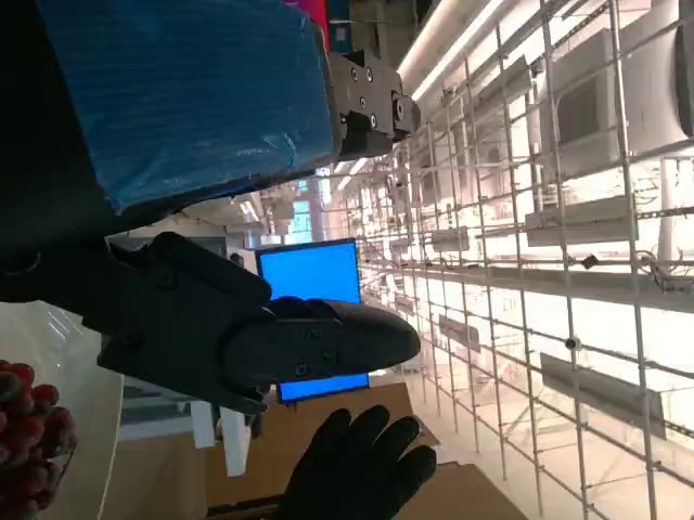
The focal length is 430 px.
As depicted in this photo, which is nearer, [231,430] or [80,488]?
[80,488]

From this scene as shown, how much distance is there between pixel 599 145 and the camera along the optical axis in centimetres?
258.6

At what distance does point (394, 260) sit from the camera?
17.704ft

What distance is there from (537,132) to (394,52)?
2249 millimetres

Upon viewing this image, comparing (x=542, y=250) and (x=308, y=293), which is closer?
(x=308, y=293)

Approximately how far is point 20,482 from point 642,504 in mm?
3512

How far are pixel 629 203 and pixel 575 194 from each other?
0.461m

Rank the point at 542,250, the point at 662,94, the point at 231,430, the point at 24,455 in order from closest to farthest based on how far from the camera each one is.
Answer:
the point at 24,455, the point at 231,430, the point at 662,94, the point at 542,250

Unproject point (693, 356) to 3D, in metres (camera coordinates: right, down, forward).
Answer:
(1.946, 0.527, 2.356)

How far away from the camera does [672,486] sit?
2.534 metres

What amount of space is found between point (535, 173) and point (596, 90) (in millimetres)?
753

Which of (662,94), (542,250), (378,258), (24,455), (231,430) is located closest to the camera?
(24,455)

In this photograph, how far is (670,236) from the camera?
232.7cm

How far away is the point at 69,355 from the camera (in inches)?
15.19

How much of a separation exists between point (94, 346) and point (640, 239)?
281.9cm

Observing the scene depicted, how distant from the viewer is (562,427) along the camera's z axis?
328.6 cm

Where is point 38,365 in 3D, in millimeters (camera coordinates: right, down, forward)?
(-261, 88, 358)

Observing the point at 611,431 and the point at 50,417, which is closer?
the point at 50,417

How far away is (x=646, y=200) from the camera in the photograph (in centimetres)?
237.5

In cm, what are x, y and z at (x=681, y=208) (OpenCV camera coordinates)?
(179.2, -29.0, 224.5)

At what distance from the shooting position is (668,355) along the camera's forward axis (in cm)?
246.5

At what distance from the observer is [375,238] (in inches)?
211.26

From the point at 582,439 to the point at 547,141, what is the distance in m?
2.198
